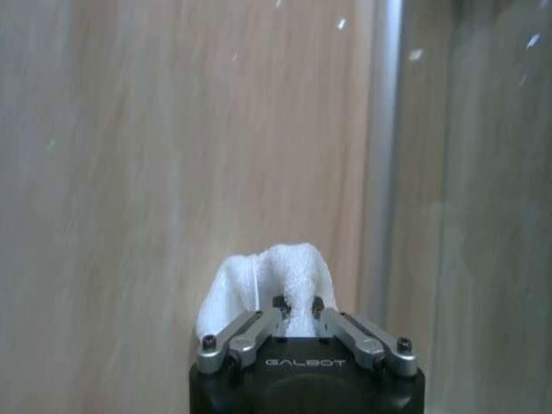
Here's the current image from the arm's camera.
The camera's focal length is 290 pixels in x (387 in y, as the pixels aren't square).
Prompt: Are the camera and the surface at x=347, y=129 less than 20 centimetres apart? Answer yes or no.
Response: No.

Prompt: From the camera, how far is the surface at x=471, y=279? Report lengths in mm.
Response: Around 401 millimetres.

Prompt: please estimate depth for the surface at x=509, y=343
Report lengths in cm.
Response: Around 39.2 centimetres.

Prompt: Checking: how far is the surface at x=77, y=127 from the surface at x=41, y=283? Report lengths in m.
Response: Around 0.072 metres.

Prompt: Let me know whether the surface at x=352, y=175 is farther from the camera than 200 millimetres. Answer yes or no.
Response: Yes.

